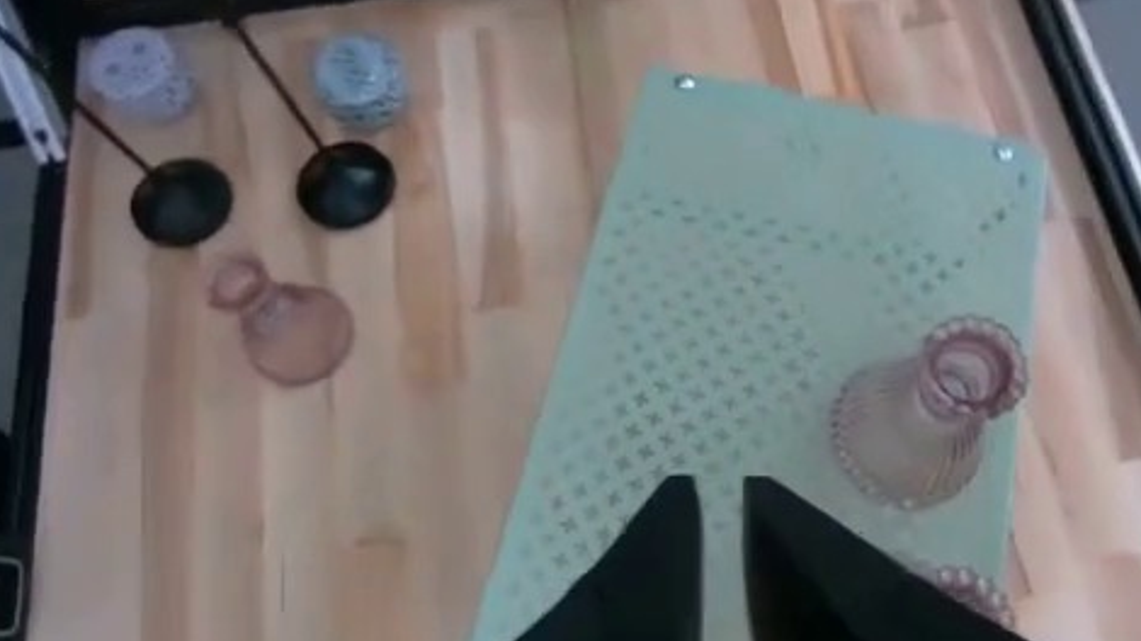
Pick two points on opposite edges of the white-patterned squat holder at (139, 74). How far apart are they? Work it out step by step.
Physical size ≈ 5.8 cm
Opposite edges: (114, 106), (174, 46)
Apparent size = √((174 − 114)² + (106 − 46)²) = 85 px
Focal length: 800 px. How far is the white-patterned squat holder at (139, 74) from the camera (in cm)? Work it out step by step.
Distance = focal length × physical size ÷ apparent size = 800 × 5.8 ÷ 85 = 54.6 cm
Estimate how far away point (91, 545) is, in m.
0.482
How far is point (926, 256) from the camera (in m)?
0.390
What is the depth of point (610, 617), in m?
0.068
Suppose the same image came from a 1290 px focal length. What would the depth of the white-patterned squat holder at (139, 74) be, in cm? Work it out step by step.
Distance = focal length × physical size ÷ apparent size = 1290 × 5.8 ÷ 85 = 88.0 cm
